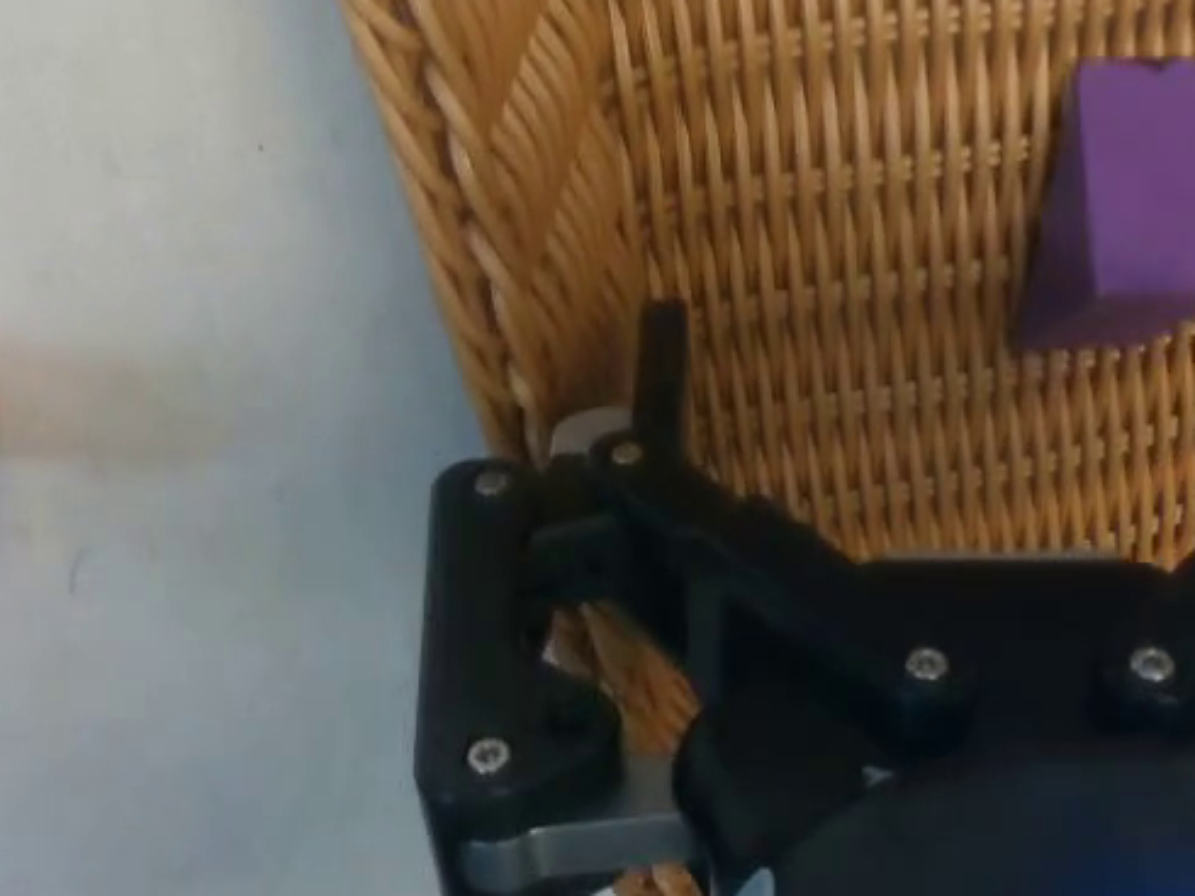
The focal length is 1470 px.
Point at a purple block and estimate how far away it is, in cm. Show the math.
Location: (1145, 244)
Edges: (1132, 62), (1132, 342)
Span in the image = 342 - 62 = 280 px
True span ~ 5.3 cm
Distance = focal length * true span / span in the image = 1470 * 5.3 / 280 = 27.8 cm
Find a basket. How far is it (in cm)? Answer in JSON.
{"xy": [792, 135], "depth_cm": 27.2}
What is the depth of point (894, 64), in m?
0.266
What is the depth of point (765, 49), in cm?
26.2
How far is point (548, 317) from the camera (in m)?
0.239
